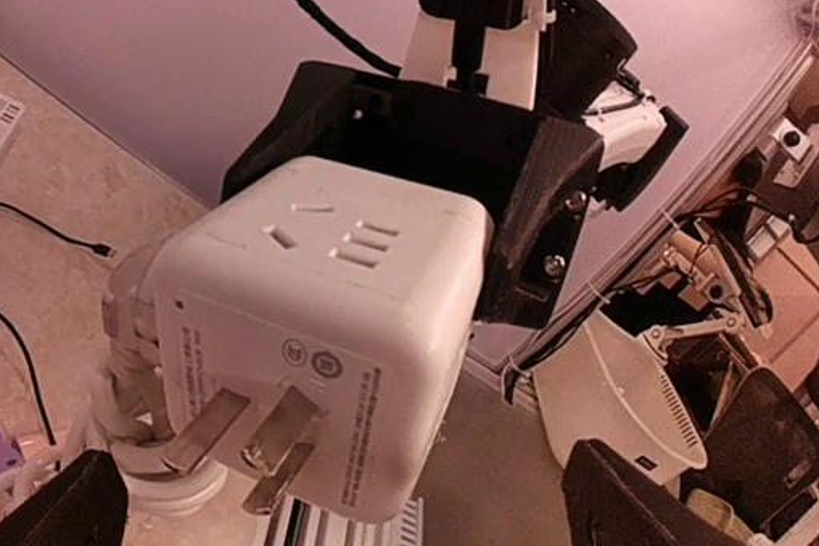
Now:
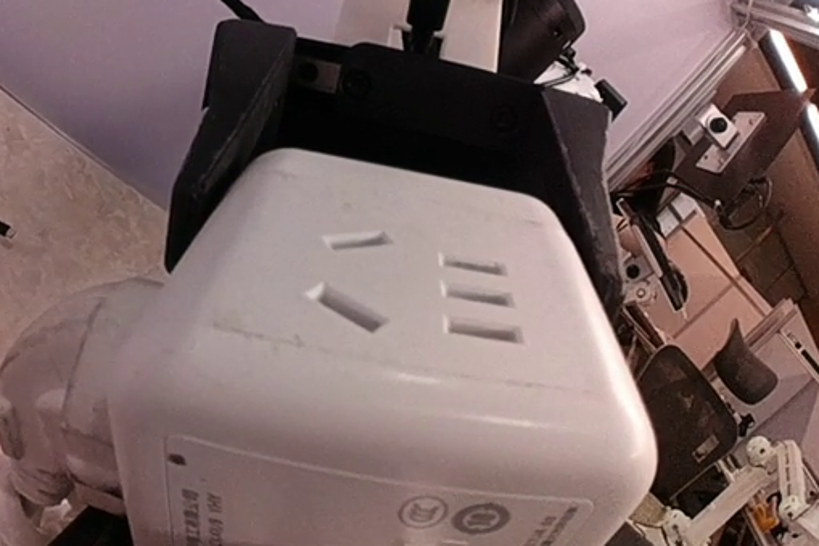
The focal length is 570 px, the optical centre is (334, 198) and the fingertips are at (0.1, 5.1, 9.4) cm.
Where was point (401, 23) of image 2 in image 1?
[449, 65]
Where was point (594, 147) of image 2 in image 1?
[562, 165]
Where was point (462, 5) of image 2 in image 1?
[496, 49]
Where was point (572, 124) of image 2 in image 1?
[550, 147]
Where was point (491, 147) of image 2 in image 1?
[509, 171]
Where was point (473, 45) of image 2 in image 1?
[510, 82]
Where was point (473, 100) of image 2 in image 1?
[493, 127]
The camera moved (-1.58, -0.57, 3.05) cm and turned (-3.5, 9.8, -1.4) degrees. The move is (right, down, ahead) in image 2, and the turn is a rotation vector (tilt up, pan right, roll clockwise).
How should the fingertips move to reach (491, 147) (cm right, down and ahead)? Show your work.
In image 1: (509, 171)
Lens distortion: small
With the camera's turn undone = (509, 171) rotated by (3.5, -9.8, 1.4) degrees = (408, 140)
Parallax in x = 408 − 491 = -83 px
Pixels from centre = 408 − 334 = 74 px
Depth = (focal length × move right − pixels from centre × move ahead) ÷ parallax = (570 × (-1.58) − 74 × 3.05) ÷ (-83) = (-900.6 − 225.7) ÷ (-83) = -1126.3 ÷ (-83) = 13.6 cm
Right of the camera = (x − centre x) × depth ÷ focal length = (491 − 334) × 13.6 ÷ 570 = 3.7 cm
Down from the camera = (y − centre y) × depth ÷ focal length = (147 − 198) × 13.6 ÷ 570 = -1.2 cm
Offset = (right, down, depth) − fingertips = (3.7, -1.2, 13.6) − (0.1, 5.1, 9.4) = (3.6, -6.3, 4.2) cm
Between the fingers? no
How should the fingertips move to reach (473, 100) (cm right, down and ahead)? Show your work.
In image 1: (493, 127)
Lens distortion: small
With the camera's turn undone = (493, 127) rotated by (3.5, -9.8, 1.4) degrees = (395, 97)
Parallax in x = 395 − 473 = -78 px
Pixels from centre = 395 − 334 = 61 px
Depth = (focal length × move right − pixels from centre × move ahead) ÷ parallax = (570 × (-1.58) − 61 × 3.05) ÷ (-78) = (-900.6 − 186.05) ÷ (-78) = -1086.65 ÷ (-78) = 13.9 cm
Right of the camera = (x − centre x) × depth ÷ focal length = (473 − 334) × 13.9 ÷ 570 = 3.4 cm
Down from the camera = (y − centre y) × depth ÷ focal length = (100 − 198) × 13.9 ÷ 570 = -2.4 cm
Offset = (right, down, depth) − fingertips = (3.4, -2.4, 13.9) − (0.1, 5.1, 9.4) = (3.3, -7.5, 4.5) cm
Between the fingers? no
